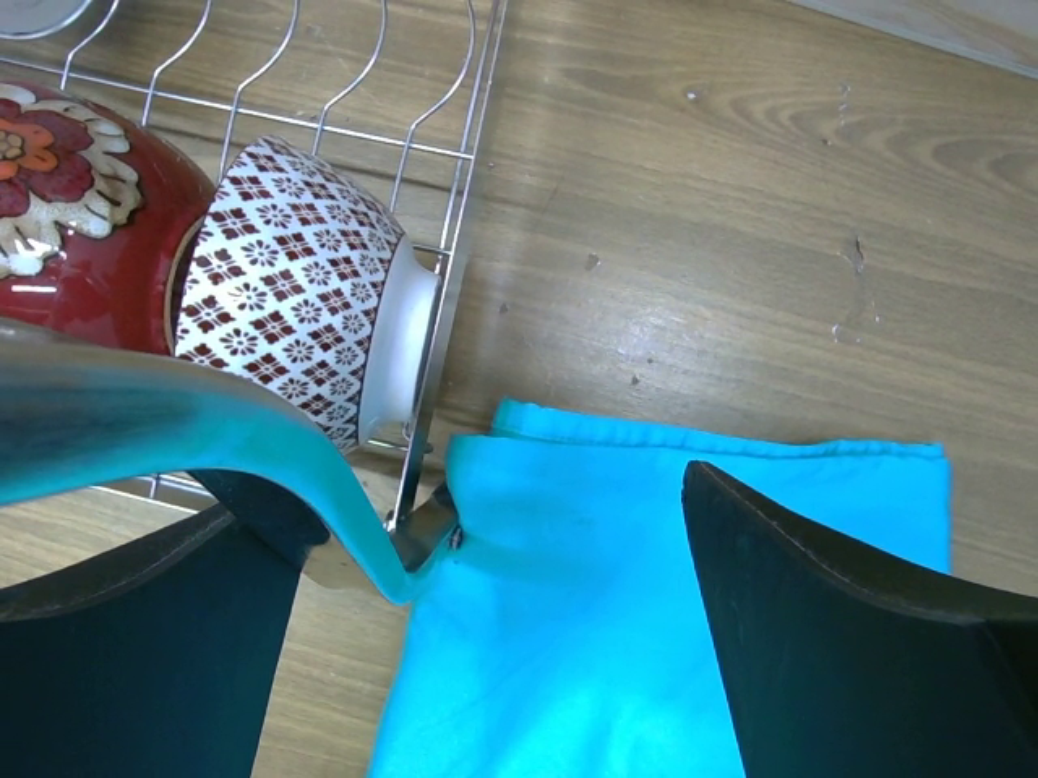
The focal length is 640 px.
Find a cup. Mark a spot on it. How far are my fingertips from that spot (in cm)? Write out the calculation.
Where the fingertips would meet: at (497, 476), depth: about 14.9 cm
Cup: at (308, 290), depth: about 17.5 cm
Ahead = object depth - fingertip depth = 17.5 - 14.9 = 2.6 cm
Right of the fingertips: about -5.3 cm
Down from the fingertips: about -4.8 cm
Straight-line distance = sqrt(ahead^2 + right^2 + down^2) = sqrt(2.6^2 + (-5.3)^2 + (-4.8)^2) = 7.6 cm
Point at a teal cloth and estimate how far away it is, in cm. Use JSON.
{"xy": [560, 657], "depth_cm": 27.5}
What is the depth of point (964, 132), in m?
0.29
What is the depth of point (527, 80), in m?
0.30
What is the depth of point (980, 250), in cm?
29.0
